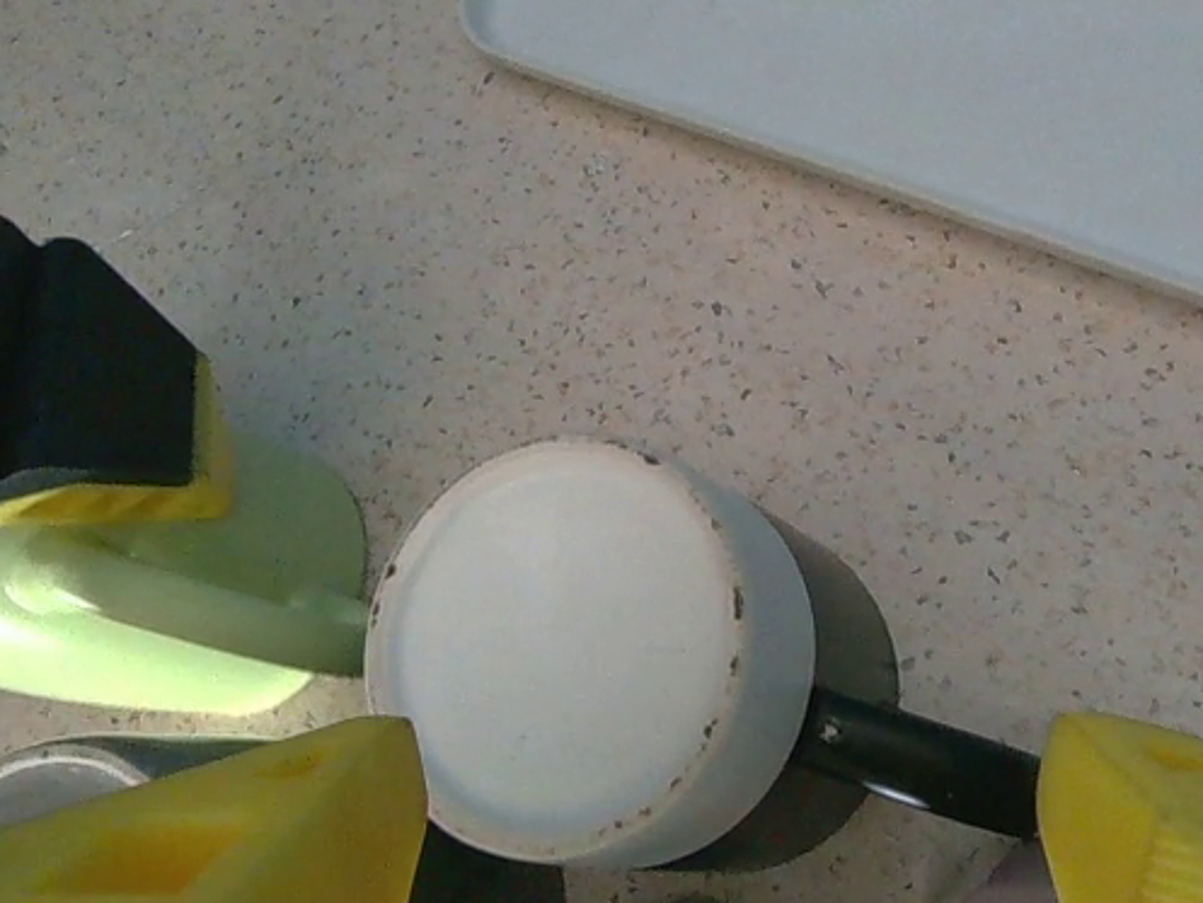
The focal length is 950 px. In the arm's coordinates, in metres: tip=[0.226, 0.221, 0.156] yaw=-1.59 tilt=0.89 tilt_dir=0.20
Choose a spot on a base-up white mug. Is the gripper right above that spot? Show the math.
Base-up white mug: pixel (582, 645)
Spot straight below the gripper: (855, 786)
Error right in the picture ≈ -0.035 m
Error up in the picture ≈ 0.020 m
Picture right, in the arm's axes = (cos(yaw), sin(yaw)) = (cos(-1.59), sin(-1.59)) = (-0.019, -1.000)
Picture up, in the arm's axes = (-sin(yaw), cos(yaw)) = (1.000, -0.019)
Move = error right × picture right + error up × picture up = -0.035 × (-0.019, -1.000) + 0.020 × (1.000, -0.019) = (0.021, 0.035) m
Goal = tip + move = (0.226, 0.221) + (0.021, 0.035) = (0.247, 0.256) m
Distance to move = √(0.021² + 0.035²) = 0.041 m
Lined up (within 0.02 m)? 0.041 ≥ 0.02, so no
